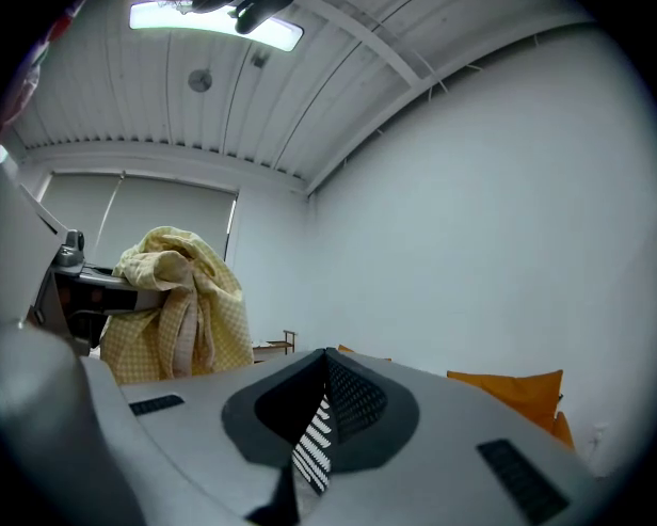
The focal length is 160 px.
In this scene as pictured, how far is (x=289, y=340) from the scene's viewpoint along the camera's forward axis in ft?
5.431

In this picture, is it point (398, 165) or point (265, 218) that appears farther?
point (265, 218)

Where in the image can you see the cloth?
(179,303)

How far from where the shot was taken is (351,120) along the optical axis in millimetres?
1298

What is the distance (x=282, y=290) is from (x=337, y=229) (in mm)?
940

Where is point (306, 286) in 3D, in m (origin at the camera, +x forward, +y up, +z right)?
(1.995, -0.295, -0.275)

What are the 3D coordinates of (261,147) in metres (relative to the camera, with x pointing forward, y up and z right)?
(1.580, 1.349, -0.777)

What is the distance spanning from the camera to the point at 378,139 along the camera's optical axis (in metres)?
1.359

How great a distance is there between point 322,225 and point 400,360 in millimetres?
1585

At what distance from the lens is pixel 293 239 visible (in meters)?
2.019

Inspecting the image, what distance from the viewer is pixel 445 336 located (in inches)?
28.59

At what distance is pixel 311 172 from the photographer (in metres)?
2.026

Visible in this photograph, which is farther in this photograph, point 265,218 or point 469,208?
point 265,218

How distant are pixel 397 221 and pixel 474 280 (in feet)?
2.128

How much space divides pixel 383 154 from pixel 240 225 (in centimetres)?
165.9

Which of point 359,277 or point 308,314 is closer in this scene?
point 359,277

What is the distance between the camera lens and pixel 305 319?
6.207ft

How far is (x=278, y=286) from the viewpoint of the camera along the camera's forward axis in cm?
181.3
